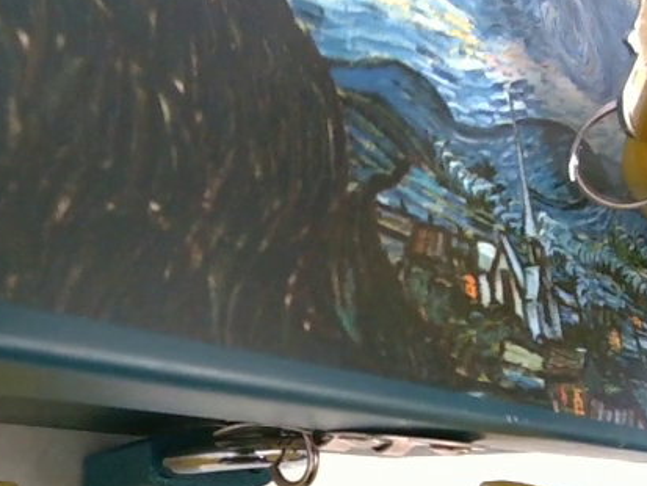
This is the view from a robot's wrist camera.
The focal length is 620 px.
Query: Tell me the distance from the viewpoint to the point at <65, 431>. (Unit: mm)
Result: Estimated at 104mm.
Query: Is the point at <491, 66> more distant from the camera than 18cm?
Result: no
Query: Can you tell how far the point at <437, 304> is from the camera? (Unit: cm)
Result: Estimated at 6.5cm.
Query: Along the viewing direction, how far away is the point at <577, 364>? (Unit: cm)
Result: Roughly 8.2cm.
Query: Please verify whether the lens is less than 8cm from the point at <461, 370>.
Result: yes
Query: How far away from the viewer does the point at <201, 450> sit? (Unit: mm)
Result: 89mm.
